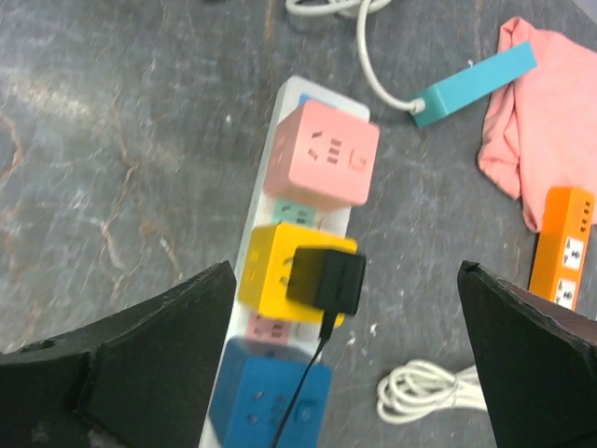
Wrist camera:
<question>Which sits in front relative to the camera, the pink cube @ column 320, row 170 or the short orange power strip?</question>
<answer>The pink cube</answer>
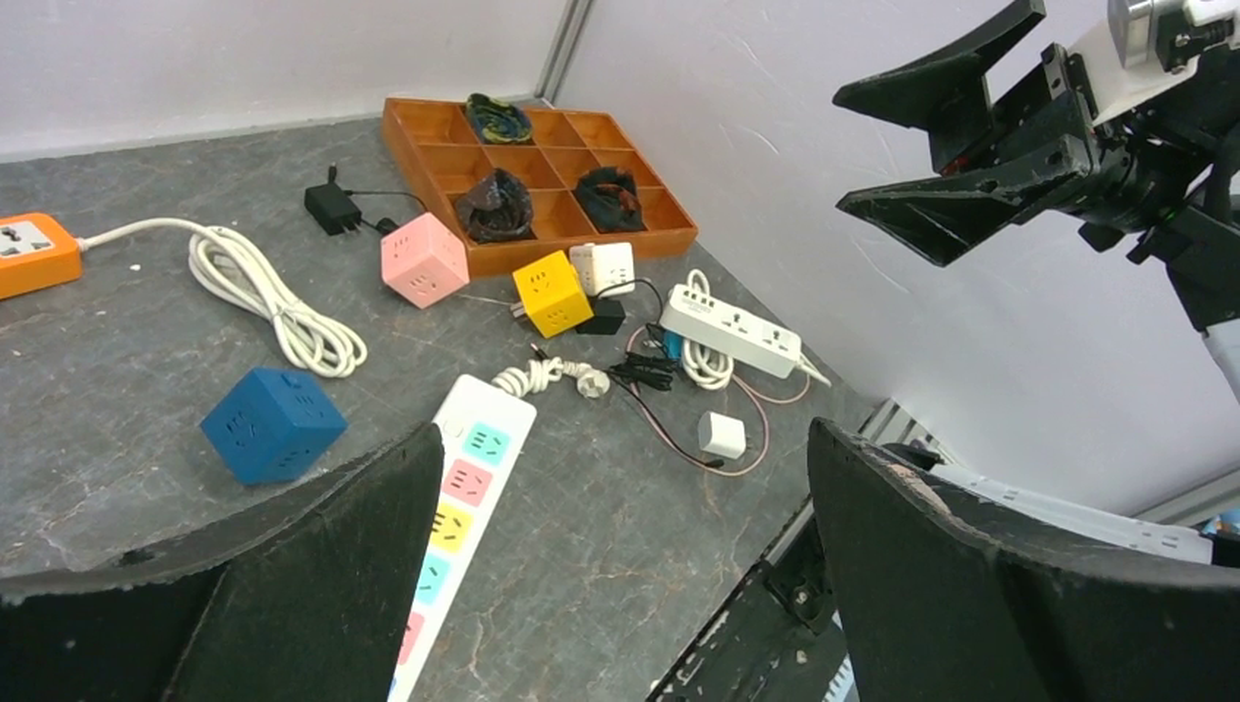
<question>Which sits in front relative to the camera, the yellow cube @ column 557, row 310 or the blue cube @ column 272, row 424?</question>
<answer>The blue cube</answer>
